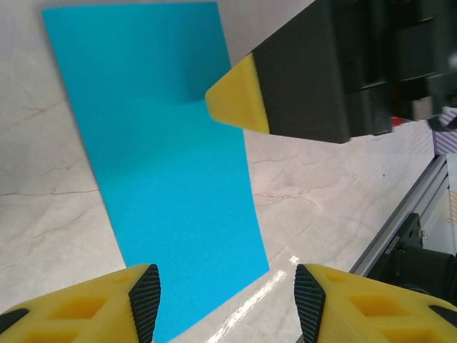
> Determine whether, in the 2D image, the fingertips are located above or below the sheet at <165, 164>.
Below.
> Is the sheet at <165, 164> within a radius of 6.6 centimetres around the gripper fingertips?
No.
